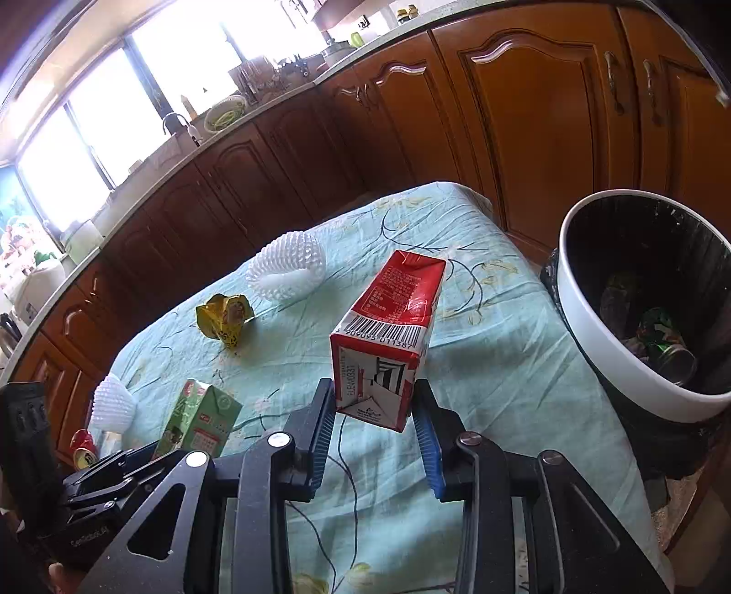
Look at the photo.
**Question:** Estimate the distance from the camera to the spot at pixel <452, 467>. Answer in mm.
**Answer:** From the viewpoint of this photo, the spot at pixel <452, 467> is 72 mm away.

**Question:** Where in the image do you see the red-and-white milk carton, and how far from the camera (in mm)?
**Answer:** <386, 333>, 103 mm

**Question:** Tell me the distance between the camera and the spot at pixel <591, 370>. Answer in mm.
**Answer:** The camera sees the spot at pixel <591, 370> at a depth of 120 mm.

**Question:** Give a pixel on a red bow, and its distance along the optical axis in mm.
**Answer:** I don't see any red bow in this image.

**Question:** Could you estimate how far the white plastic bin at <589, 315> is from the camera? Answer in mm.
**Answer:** Along the camera's viewing axis, the white plastic bin at <589, 315> is 115 mm out.

